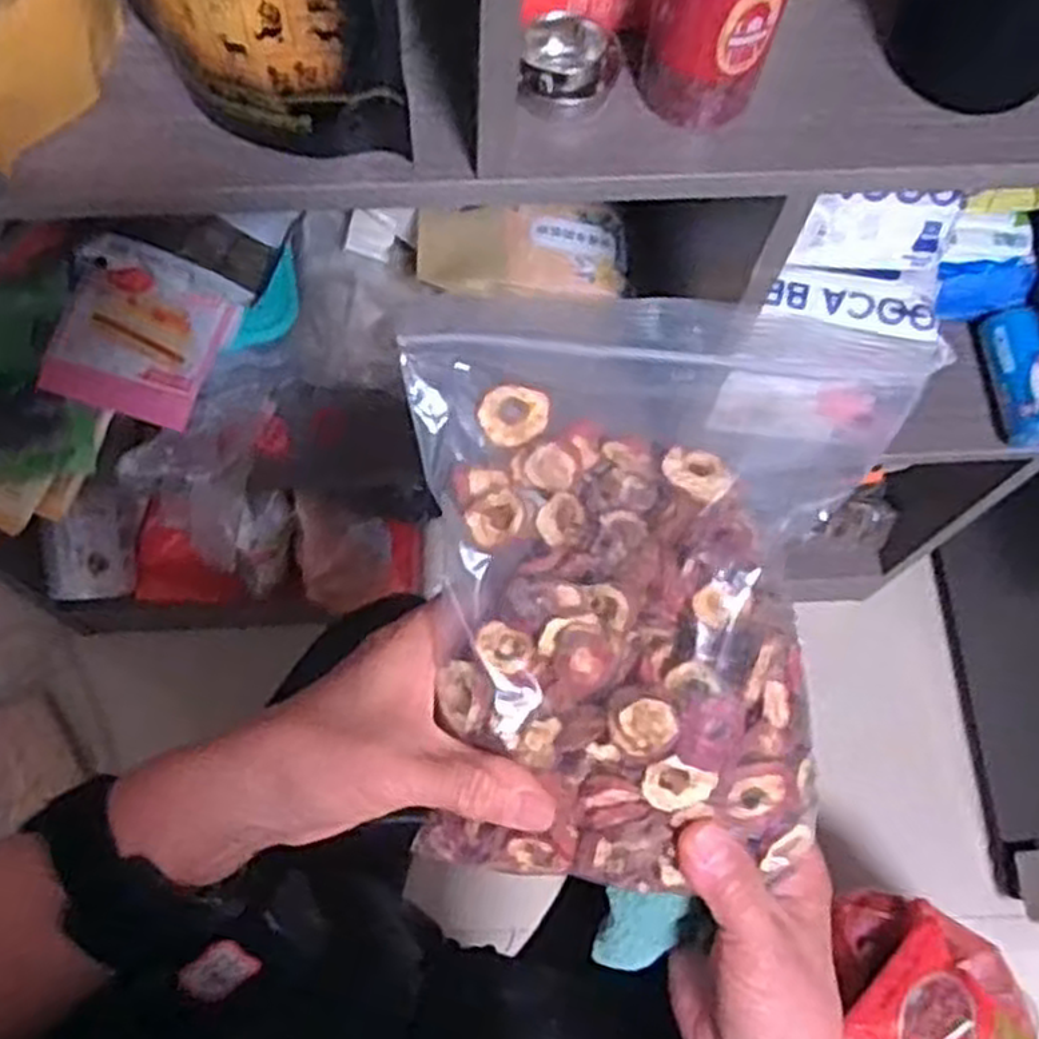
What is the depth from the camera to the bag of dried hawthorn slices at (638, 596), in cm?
33.7
